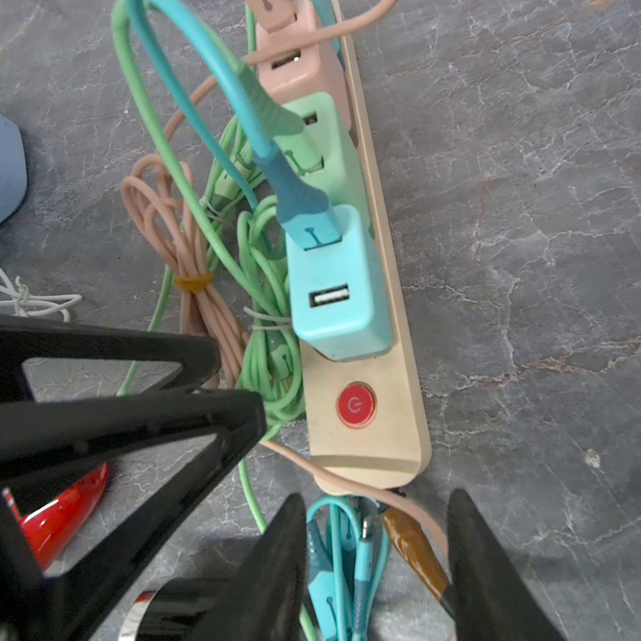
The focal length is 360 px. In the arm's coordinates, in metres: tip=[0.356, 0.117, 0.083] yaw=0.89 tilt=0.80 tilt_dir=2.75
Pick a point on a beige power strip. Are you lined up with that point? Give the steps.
Beige power strip: at (366, 438)
Going straight down, the gripper lands at: (417, 482)
Offset right in the image ≈ -0.009 m
Offset up in the image ≈ 0.018 m
Image right, in the arm's axes = (cos(yaw), sin(yaw)) = (cos(0.89), sin(0.89)) = (0.629, 0.777)
Image up, in the arm's axes = (-sin(yaw), cos(yaw)) = (-0.777, 0.629)
Move = offset right × image right + offset up × image up = -0.009 × (0.629, 0.777) + 0.018 × (-0.777, 0.629) = (-0.020, 0.004) m
Goal = tip + move = (0.356, 0.117) + (-0.020, 0.004) = (0.336, 0.121) m
Distance to move = √((-0.020)² + 0.004²) = 0.02040 m
Lined up (within 0.02 m)? 0.02040 ≥ 0.02, so no
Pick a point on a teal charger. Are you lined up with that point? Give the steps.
Teal charger: at (338, 299)
Going straight down, the gripper lands at: (417, 482)
Offset right in the image ≈ -0.008 m
Offset up in the image ≈ 0.055 m
Image right, in the arm's axes = (cos(yaw), sin(yaw)) = (cos(0.89), sin(0.89)) = (0.629, 0.777)
Image up, in the arm's axes = (-sin(yaw), cos(yaw)) = (-0.777, 0.629)
Move = offset right × image right + offset up × image up = -0.008 × (0.629, 0.777) + 0.055 × (-0.777, 0.629) = (-0.048, 0.028) m
Goal = tip + move = (0.356, 0.117) + (-0.048, 0.028) = (0.308, 0.145) m
Distance to move = √((-0.048)² + 0.028²) = 0.056 m
Lined up (within 0.02 m)? 0.056 ≥ 0.02, so no
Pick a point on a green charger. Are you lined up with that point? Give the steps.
Green charger: at (327, 143)
Going straight down, the gripper lands at: (417, 482)
Offset right in the image ≈ -0.017 m
Offset up in the image ≈ 0.113 m
Image right, in the arm's axes = (cos(yaw), sin(yaw)) = (cos(0.89), sin(0.89)) = (0.629, 0.777)
Image up, in the arm's axes = (-sin(yaw), cos(yaw)) = (-0.777, 0.629)
Move = offset right × image right + offset up × image up = -0.017 × (0.629, 0.777) + 0.113 × (-0.777, 0.629) = (-0.098, 0.058) m
Goal = tip + move = (0.356, 0.117) + (-0.098, 0.058) = (0.258, 0.175) m
Distance to move = √((-0.098)² + 0.058²) = 0.114 m
Lined up (within 0.02 m)? 0.114 ≥ 0.02, so no
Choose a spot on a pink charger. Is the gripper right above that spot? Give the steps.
Pink charger: at (298, 66)
Going straight down, the gripper lands at: (417, 482)
Offset right in the image ≈ -0.028 m
Offset up in the image ≈ 0.144 m
Image right, in the arm's axes = (cos(yaw), sin(yaw)) = (cos(0.89), sin(0.89)) = (0.629, 0.777)
Image up, in the arm's axes = (-sin(yaw), cos(yaw)) = (-0.777, 0.629)
Move = offset right × image right + offset up × image up = -0.028 × (0.629, 0.777) + 0.144 × (-0.777, 0.629) = (-0.130, 0.069) m
Goal = tip + move = (0.356, 0.117) + (-0.130, 0.069) = (0.226, 0.186) m
Distance to move = √((-0.130)² + 0.069²) = 0.147 m
Lined up (within 0.02 m)? 0.147 ≥ 0.02, so no
